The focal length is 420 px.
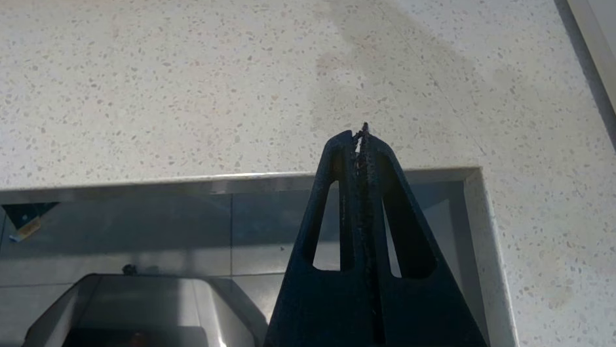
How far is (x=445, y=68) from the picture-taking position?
0.324 meters

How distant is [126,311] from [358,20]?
0.799 metres

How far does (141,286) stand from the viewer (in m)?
0.907

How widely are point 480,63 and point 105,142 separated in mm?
287

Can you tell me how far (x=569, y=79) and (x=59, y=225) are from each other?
46.60 inches

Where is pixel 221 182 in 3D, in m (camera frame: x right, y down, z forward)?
(-0.061, 0.006, 0.300)

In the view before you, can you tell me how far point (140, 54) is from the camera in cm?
32.5

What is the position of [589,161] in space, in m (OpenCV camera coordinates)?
(0.206, -0.009, 0.304)

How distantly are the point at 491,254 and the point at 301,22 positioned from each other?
0.225m

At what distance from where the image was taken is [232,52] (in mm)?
326

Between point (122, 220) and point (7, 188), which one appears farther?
point (122, 220)

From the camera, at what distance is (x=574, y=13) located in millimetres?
320

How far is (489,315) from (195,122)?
248mm

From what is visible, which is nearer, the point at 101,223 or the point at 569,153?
the point at 569,153

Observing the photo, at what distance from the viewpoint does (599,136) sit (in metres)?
0.310

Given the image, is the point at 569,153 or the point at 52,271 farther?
the point at 52,271

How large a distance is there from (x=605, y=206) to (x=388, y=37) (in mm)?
201

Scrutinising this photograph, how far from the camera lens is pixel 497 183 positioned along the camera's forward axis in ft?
0.978

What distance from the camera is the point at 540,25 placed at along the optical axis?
13.29 inches

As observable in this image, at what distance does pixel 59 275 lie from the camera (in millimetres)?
1070

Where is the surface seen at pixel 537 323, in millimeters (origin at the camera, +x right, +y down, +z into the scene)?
(148, 97, 271)
